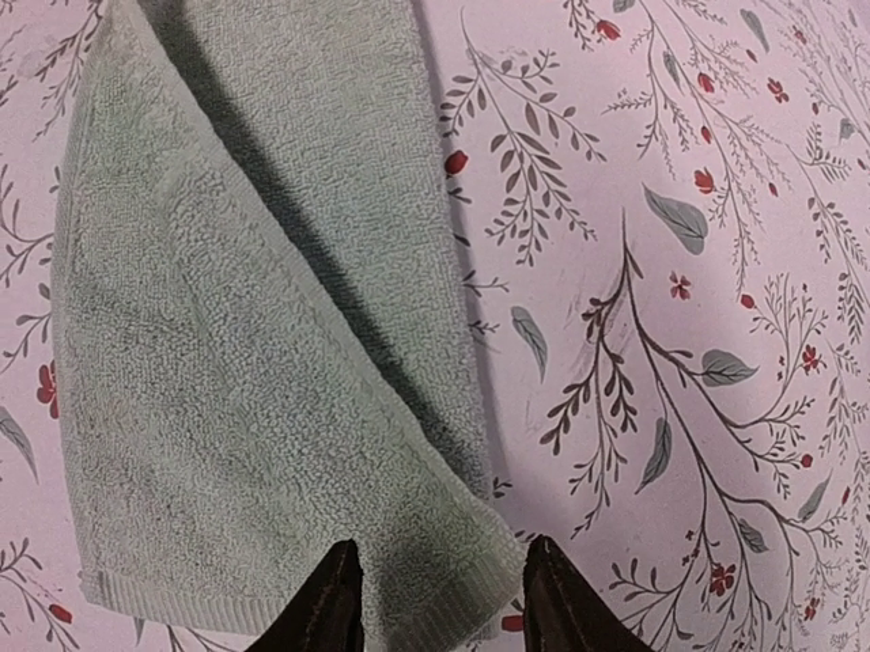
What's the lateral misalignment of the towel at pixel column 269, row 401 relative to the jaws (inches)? Left by 1.9 in.
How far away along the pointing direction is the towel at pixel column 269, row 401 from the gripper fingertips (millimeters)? 40 mm.
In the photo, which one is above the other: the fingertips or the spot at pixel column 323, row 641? The fingertips.
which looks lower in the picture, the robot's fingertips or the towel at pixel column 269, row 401 The robot's fingertips.
